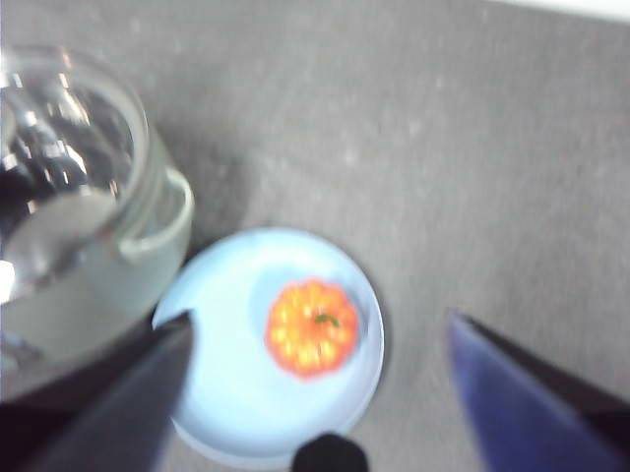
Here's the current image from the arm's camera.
Query: If the gripper pulled the lid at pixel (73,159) sideways toward itself, which way would the lid slide, right or left, from the camera's view?
Result: Right.
Query: To pass between the orange pumpkin and the lid without going around either, which side of the orange pumpkin should the fingers skim past, left or right?
Result: Left.
